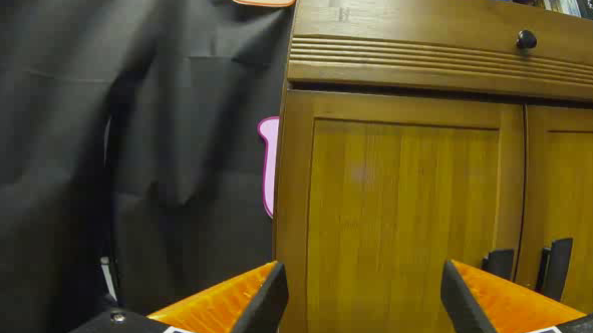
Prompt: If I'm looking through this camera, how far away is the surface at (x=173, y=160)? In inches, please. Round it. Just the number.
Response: 26

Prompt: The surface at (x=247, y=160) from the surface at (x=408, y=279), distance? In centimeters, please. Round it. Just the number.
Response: 48

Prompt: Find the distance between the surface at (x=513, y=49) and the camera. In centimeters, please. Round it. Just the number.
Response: 28

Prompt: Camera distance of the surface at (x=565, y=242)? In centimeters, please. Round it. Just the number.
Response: 25

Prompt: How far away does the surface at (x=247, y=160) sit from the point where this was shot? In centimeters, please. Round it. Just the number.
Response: 71

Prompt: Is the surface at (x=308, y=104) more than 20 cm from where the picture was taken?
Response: yes

